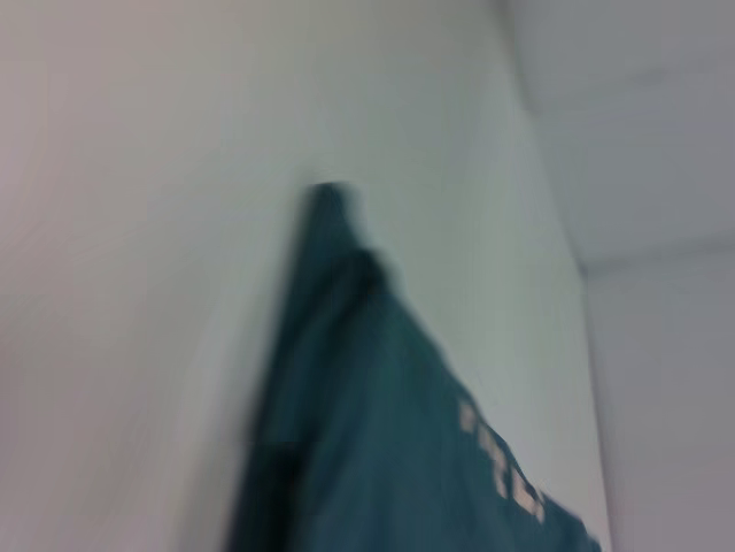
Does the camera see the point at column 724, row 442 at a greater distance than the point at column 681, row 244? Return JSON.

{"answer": false}

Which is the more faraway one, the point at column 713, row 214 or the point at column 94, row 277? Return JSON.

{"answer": "point at column 713, row 214"}

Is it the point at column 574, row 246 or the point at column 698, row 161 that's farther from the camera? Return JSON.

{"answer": "point at column 574, row 246"}

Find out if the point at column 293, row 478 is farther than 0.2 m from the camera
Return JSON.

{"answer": true}

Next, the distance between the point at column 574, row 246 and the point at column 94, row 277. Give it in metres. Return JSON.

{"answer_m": 1.09}

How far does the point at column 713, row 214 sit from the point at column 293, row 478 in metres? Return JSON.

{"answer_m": 1.04}

